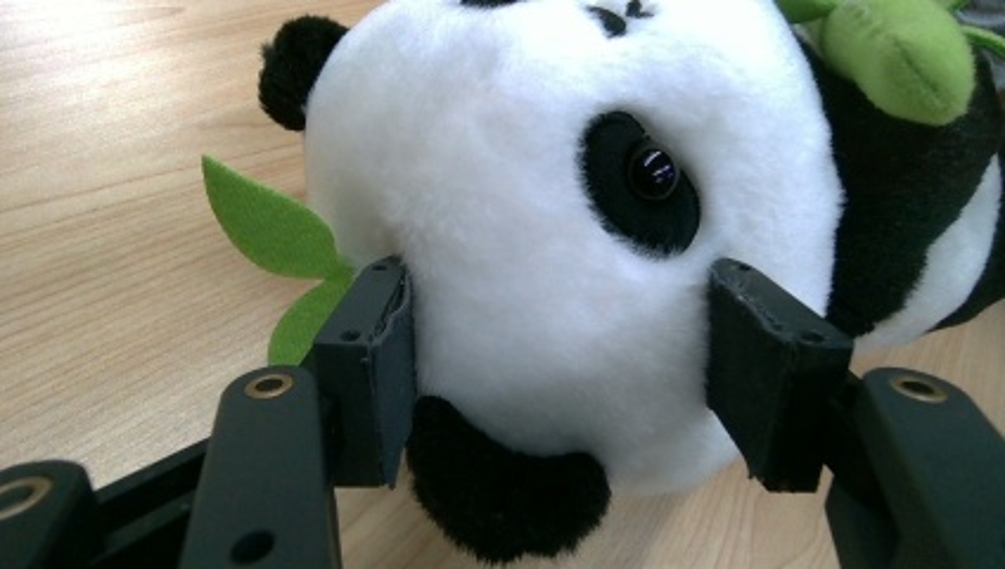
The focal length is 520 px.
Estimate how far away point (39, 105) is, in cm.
15.6
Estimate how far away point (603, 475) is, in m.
0.111
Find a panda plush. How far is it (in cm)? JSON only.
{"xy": [567, 148], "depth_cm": 10.1}
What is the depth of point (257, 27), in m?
0.206
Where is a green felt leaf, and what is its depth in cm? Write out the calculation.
Pixel: (278, 231)
Endpoints: (210, 199), (344, 266)
Span in the image = sqrt((344 - 210)**2 + (266 - 199)**2) = 150 px
Physical span ~ 3.3 cm
Depth = focal length * physical span / span in the image = 520 * 3.3 / 150 = 11.4 cm
